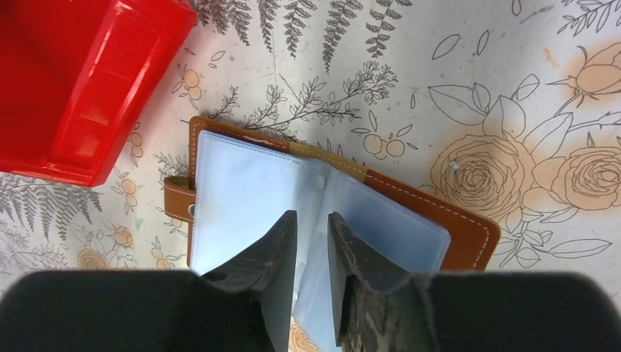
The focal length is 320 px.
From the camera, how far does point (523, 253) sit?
0.454 ft

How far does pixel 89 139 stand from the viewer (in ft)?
0.525

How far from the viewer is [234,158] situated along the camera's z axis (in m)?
0.160

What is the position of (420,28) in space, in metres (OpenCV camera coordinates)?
(0.043, -0.061, 0.127)

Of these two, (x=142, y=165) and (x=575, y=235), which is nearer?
(x=575, y=235)

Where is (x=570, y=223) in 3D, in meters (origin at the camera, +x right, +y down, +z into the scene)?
(0.106, 0.018, 0.129)

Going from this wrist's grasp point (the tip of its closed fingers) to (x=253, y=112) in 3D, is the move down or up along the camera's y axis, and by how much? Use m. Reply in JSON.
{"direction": "up", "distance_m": 0.053}

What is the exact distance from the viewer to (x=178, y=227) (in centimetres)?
21.0

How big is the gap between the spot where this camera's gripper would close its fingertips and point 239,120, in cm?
6.6

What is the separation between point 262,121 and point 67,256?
231mm

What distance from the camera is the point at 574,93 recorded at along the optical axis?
11.6cm

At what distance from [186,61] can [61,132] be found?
0.232 feet

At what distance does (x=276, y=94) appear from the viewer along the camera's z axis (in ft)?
0.517

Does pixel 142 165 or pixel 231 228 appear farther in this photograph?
pixel 142 165

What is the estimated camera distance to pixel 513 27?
117mm

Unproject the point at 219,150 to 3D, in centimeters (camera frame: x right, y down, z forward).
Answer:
(-4.8, -1.5, 16.1)

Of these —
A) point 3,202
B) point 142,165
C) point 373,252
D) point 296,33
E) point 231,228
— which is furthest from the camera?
point 3,202

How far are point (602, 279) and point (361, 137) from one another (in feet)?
0.383

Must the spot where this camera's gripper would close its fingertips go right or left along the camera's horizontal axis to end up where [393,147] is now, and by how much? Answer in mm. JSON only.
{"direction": "right", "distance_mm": 38}

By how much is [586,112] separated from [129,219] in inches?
10.33

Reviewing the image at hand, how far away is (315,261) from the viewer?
16.5 cm

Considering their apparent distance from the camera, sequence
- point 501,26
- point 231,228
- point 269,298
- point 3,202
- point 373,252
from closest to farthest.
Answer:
point 269,298 < point 373,252 < point 501,26 < point 231,228 < point 3,202

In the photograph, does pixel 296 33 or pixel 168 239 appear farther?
pixel 168 239

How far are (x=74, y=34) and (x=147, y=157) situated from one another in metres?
0.084

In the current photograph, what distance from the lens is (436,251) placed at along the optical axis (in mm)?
114

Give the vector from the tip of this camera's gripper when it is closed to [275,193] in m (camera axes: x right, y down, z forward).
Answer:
(-0.018, -0.011, 0.012)

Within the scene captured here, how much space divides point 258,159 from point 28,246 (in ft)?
0.897
